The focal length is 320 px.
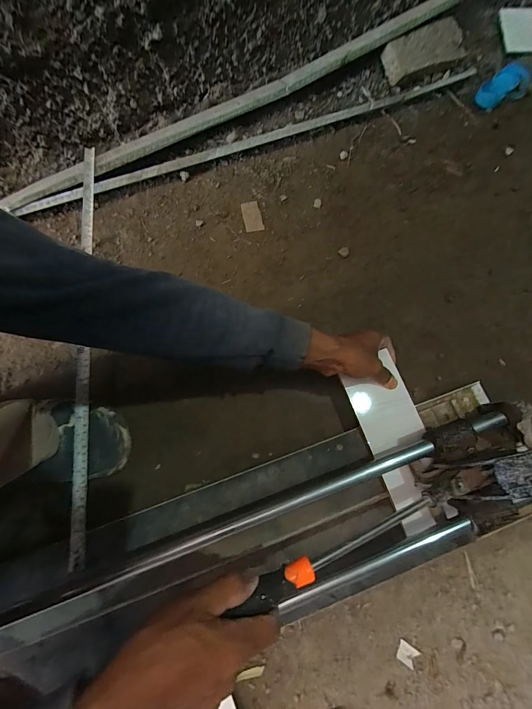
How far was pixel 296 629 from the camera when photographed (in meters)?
0.44

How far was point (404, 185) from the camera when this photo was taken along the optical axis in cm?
67.0

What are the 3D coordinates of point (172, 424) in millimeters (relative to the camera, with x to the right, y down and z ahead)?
(-152, 113, 513)

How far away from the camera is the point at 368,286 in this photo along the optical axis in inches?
23.55

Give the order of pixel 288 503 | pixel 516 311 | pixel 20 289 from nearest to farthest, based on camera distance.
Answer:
pixel 20 289, pixel 288 503, pixel 516 311

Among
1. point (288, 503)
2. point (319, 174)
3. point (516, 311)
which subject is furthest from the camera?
point (319, 174)

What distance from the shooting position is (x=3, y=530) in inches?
18.44

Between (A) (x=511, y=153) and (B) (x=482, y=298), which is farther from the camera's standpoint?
(A) (x=511, y=153)

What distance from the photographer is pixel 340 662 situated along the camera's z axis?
43.4 cm

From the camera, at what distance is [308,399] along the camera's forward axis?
525 mm

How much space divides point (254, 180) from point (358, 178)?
8.76 inches

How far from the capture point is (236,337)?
353mm

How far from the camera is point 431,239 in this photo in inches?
25.09

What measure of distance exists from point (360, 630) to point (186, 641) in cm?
33.7

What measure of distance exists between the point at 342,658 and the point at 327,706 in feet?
0.18

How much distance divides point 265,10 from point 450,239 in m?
0.53

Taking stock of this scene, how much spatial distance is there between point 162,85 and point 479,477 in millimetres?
838

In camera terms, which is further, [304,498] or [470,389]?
[470,389]

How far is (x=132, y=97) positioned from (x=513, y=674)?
3.639 feet

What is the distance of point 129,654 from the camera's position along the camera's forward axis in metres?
0.22

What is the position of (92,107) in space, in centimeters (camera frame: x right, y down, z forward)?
(-31.7, -45.1, 57.7)

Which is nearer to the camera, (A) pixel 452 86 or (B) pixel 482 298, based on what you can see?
(B) pixel 482 298

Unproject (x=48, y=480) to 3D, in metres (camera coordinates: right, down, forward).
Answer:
(-0.310, 0.180, 0.449)
